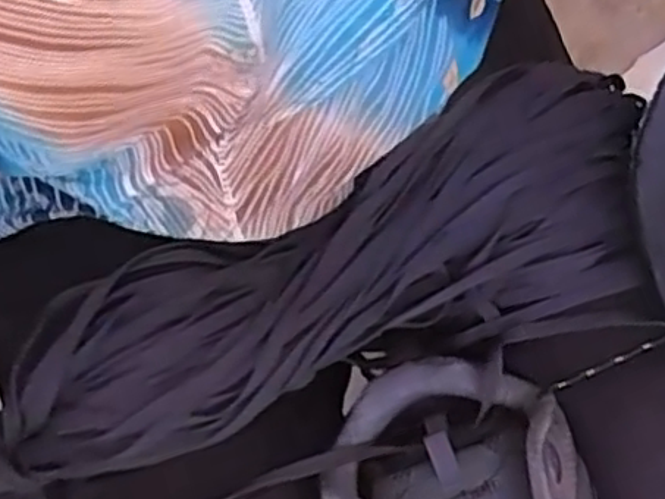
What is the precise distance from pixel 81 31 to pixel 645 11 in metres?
0.728

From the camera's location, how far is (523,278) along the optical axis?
1.383 feet

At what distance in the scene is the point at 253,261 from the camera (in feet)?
1.406

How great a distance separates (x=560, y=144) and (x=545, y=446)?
5.88 inches

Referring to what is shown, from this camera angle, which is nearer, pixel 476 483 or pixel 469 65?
pixel 476 483

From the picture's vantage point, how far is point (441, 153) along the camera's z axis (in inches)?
16.49

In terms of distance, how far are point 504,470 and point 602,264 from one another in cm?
11.1

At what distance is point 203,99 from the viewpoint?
374mm

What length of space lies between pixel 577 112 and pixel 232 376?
0.217 m

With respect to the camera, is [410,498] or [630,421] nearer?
[410,498]

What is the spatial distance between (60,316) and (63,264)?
3.2cm

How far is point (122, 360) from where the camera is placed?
406 mm

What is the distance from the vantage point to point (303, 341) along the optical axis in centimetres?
41.0

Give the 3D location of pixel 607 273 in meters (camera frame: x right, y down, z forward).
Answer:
(0.135, 0.012, 0.405)

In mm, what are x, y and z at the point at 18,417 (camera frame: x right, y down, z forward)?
(-144, 77, 405)

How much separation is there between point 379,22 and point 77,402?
220 millimetres

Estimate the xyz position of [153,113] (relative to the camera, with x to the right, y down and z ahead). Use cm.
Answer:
(-7.5, -5.8, 36.8)

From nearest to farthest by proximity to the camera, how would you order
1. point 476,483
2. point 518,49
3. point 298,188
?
1. point 476,483
2. point 298,188
3. point 518,49

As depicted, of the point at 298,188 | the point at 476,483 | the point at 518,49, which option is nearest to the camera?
the point at 476,483

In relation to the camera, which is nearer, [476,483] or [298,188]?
[476,483]

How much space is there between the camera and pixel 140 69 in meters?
0.322

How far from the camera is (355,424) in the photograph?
41.6 cm

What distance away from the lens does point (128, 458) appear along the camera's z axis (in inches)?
15.77
